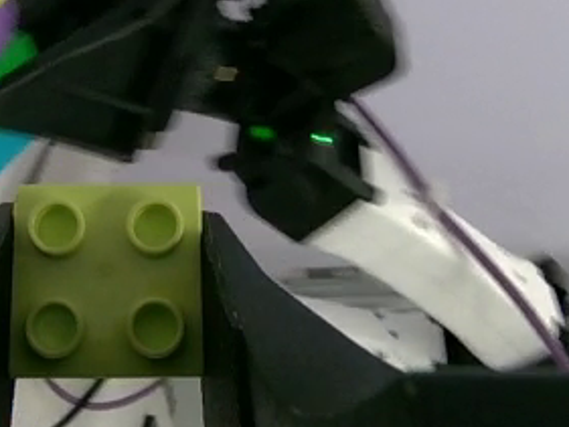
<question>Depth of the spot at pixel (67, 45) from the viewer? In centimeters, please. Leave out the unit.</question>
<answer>30</answer>
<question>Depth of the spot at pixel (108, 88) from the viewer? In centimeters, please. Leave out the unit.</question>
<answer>32</answer>
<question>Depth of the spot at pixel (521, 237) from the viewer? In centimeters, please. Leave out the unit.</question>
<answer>91</answer>
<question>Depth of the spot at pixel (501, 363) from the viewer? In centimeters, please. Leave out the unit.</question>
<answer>57</answer>
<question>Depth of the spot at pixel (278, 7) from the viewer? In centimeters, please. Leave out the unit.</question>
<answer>39</answer>
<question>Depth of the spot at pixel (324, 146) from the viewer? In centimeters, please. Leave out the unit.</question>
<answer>45</answer>
